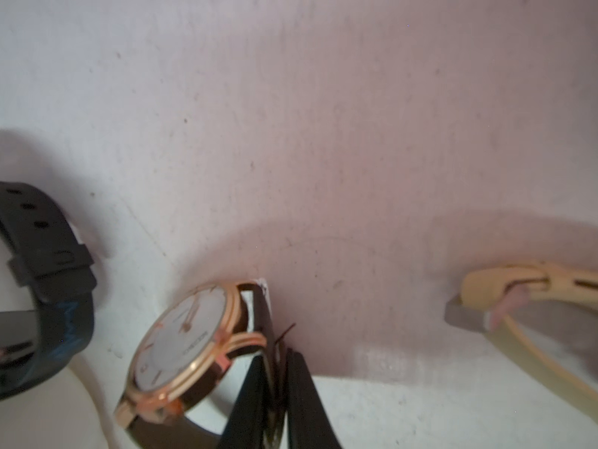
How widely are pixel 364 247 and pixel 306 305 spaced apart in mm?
29

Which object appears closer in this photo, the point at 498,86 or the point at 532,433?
the point at 498,86

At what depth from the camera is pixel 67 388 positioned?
0.346 ft

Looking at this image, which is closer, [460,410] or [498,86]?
[498,86]

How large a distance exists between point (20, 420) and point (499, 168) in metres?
0.18

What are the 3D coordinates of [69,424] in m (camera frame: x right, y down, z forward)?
(-0.102, 0.083, 0.104)

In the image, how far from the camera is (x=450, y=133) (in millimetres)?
73

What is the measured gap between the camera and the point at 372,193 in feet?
0.26

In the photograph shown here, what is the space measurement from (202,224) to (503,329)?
9.0cm

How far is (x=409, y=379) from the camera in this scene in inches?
3.77

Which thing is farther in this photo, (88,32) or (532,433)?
(532,433)

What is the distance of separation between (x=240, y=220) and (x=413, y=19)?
0.07m

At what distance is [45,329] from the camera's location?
0.08 meters

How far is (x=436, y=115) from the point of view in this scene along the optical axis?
0.235 ft

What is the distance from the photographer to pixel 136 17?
0.233ft

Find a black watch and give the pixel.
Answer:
(10, 291)

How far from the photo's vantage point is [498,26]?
0.215 feet

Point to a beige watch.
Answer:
(555, 310)

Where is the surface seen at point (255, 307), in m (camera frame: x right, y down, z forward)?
(-0.015, 0.026, 0.084)
